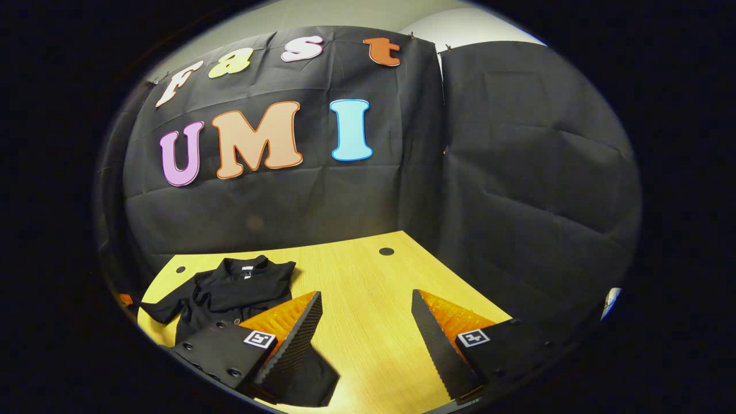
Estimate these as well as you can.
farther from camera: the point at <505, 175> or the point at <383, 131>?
The point at <383, 131>.
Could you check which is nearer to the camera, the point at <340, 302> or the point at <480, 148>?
The point at <340, 302>.
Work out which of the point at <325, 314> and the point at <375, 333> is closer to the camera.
The point at <375, 333>.
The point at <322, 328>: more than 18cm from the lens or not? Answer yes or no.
Yes.
